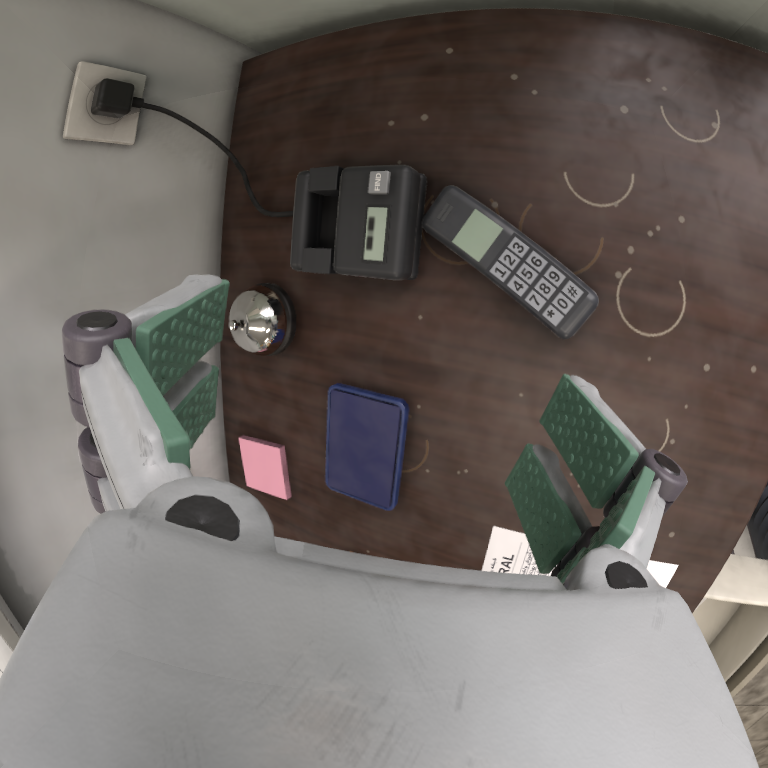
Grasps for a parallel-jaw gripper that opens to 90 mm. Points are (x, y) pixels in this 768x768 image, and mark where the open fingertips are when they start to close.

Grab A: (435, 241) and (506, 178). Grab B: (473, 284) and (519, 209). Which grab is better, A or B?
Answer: B

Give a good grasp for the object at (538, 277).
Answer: [[486, 290], [535, 226]]

